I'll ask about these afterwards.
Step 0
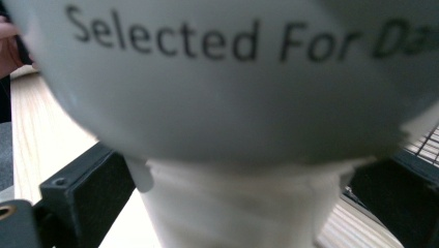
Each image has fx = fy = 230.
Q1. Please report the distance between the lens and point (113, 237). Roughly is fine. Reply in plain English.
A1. Roughly 17cm.

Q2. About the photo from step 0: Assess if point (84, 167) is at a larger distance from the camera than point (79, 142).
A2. no

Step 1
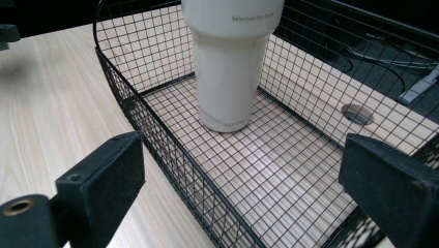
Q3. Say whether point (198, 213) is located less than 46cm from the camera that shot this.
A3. yes

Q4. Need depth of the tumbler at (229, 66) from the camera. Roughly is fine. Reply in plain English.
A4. It's roughly 23cm from the lens.

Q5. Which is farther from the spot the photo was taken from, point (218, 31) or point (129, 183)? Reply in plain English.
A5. Point (218, 31) is the more distant one.

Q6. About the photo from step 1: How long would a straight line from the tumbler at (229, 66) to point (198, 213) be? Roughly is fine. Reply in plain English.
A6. Estimated: 16cm.

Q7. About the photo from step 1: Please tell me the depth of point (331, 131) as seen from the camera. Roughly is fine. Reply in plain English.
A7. Around 33cm.

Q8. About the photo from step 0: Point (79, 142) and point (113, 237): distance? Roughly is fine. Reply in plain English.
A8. 13cm or so.

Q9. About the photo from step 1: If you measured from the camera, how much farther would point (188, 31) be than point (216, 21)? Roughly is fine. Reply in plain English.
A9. Just about 35cm.

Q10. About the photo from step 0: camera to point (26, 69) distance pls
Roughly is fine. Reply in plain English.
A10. Approximately 42cm.

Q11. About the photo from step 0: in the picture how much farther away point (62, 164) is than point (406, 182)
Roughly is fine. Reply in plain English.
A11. 16cm, approximately.

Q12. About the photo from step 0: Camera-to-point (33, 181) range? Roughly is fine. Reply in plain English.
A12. 21cm or so.

